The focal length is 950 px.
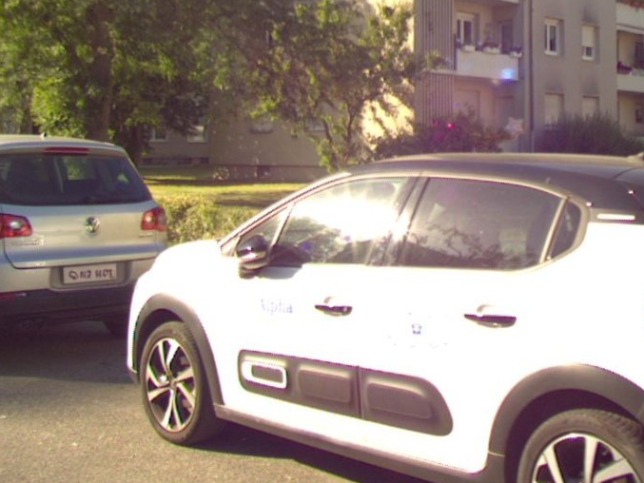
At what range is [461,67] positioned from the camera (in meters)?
31.4

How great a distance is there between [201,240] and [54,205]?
6.32 ft

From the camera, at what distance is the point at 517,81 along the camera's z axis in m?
33.6

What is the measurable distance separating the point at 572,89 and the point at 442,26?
762 centimetres

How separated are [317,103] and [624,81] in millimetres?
18516

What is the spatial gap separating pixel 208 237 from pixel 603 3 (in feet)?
116

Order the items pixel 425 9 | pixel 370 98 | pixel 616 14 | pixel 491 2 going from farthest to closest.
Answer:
pixel 616 14, pixel 491 2, pixel 425 9, pixel 370 98

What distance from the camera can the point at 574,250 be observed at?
14.3ft

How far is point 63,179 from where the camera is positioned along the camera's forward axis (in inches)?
347

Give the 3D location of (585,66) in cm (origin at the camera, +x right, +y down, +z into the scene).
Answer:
(1042, -668, 3624)

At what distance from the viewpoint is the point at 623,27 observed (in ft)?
127

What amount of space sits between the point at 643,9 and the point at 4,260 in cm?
3765

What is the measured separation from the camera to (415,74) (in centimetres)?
2727

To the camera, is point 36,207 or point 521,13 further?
point 521,13

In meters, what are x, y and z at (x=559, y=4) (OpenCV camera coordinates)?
(9.10, -8.76, 34.95)

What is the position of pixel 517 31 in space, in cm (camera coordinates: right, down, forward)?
(712, -740, 3353)

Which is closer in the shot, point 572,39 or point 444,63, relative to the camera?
point 444,63

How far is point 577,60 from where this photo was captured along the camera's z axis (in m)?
36.0

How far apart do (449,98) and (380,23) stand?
17.3ft

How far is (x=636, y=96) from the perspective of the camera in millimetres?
40510

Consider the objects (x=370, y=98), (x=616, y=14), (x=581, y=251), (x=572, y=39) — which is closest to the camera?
(x=581, y=251)

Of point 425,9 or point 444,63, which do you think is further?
point 425,9

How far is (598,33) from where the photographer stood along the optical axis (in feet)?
121
